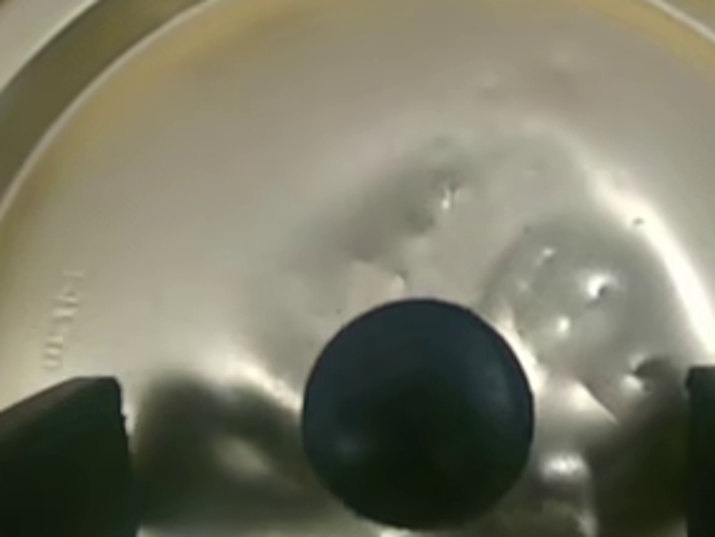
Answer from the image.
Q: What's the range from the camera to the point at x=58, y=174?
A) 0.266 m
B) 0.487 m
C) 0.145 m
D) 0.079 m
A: C
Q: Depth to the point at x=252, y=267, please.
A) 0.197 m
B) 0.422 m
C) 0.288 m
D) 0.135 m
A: D
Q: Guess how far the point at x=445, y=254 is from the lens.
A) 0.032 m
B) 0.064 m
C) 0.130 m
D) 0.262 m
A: C
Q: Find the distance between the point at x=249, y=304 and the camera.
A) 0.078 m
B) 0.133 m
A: B
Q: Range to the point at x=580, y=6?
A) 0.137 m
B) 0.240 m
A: A
